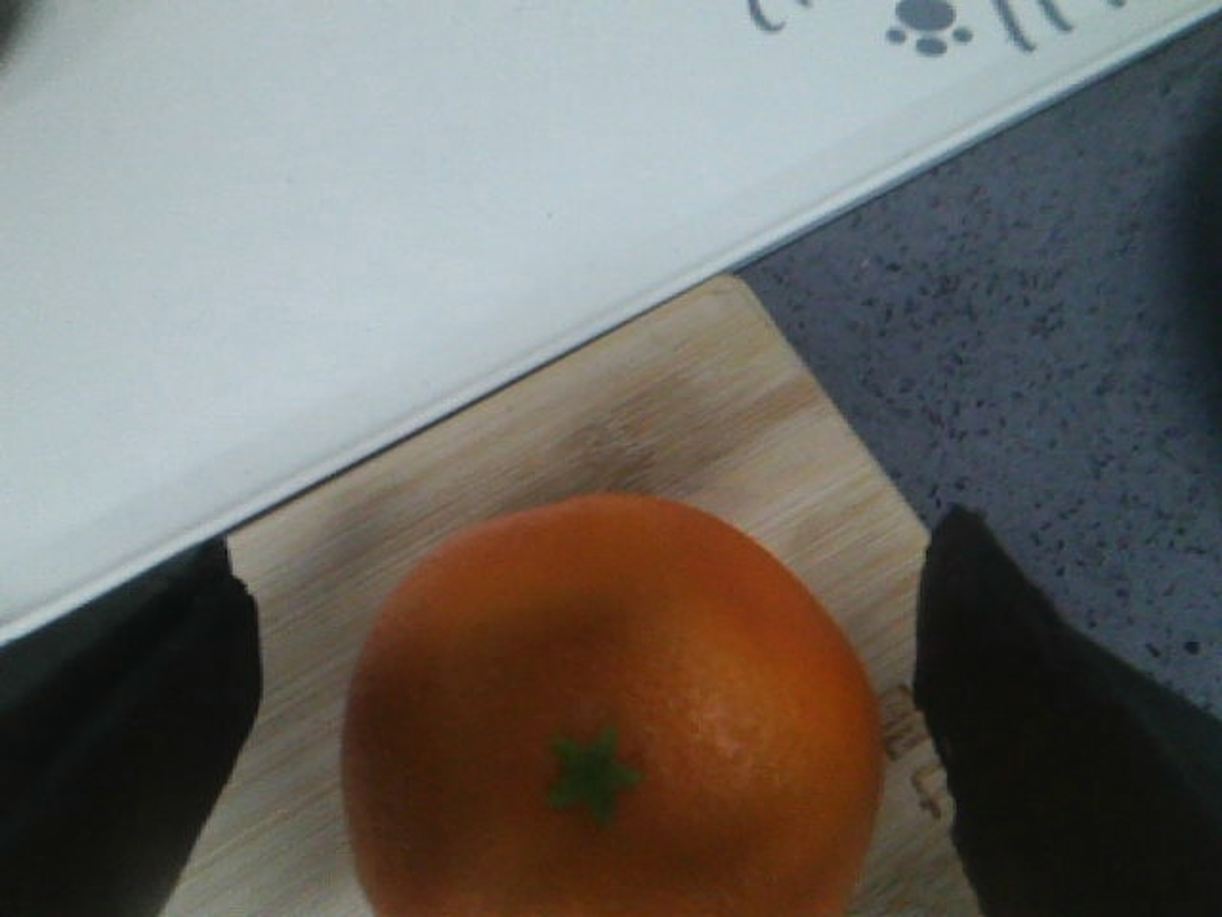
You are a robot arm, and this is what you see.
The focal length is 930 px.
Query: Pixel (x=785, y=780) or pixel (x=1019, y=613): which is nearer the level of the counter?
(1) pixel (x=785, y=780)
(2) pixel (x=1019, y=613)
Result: 1
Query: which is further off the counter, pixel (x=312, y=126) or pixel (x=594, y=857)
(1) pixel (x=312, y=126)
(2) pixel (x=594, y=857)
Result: 2
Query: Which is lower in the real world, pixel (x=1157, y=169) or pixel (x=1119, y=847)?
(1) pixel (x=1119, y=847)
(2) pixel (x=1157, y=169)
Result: 2
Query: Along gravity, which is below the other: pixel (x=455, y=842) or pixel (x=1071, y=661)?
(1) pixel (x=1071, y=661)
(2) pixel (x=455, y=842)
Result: 2
